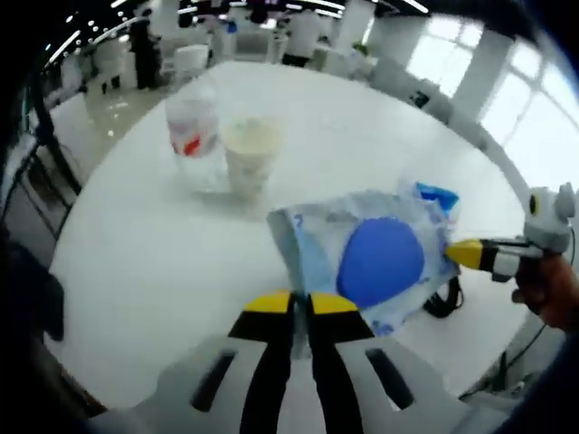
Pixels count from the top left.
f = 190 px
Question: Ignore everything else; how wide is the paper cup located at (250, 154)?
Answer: 51mm

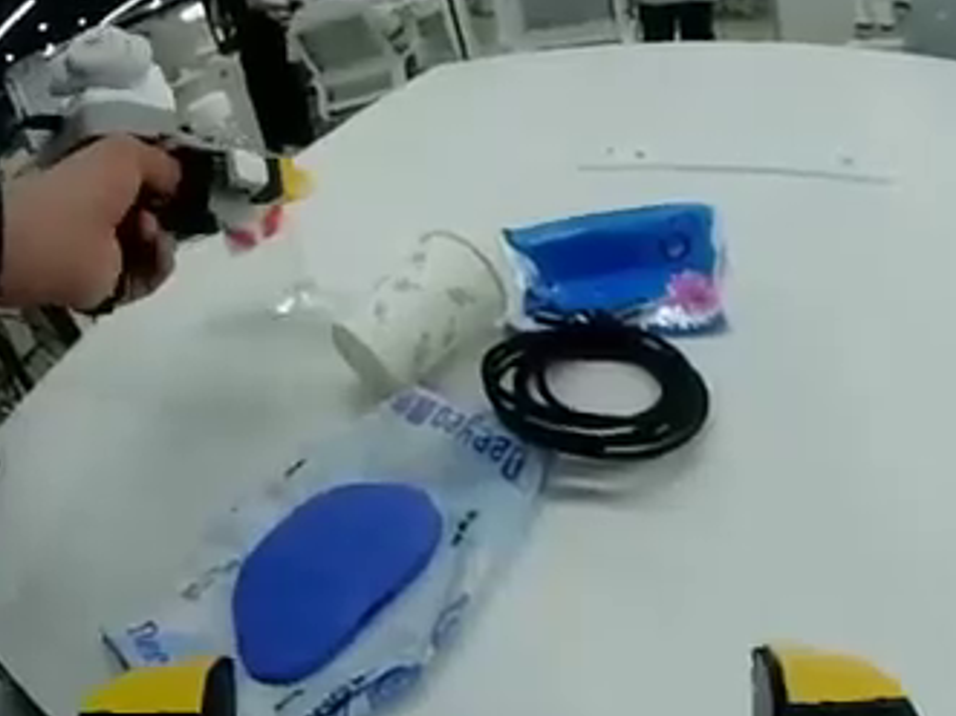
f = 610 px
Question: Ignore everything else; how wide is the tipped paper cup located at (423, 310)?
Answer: 62mm

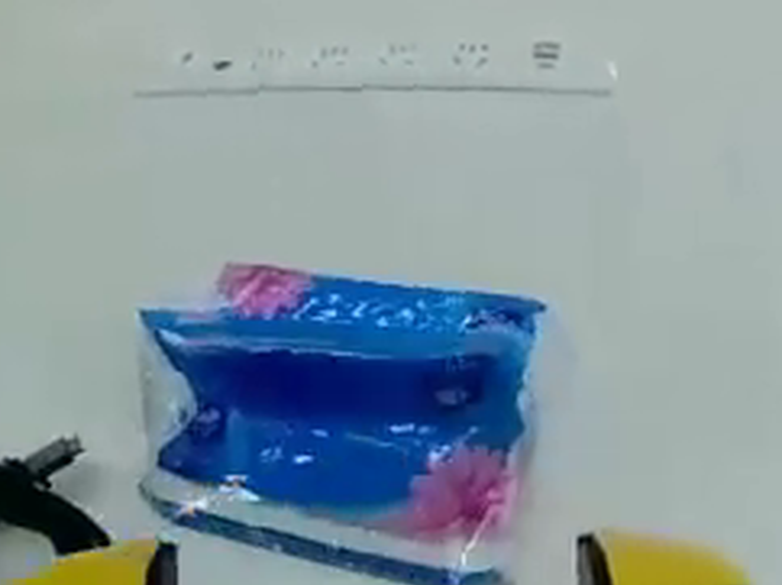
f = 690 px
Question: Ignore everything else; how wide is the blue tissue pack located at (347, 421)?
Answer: 92mm

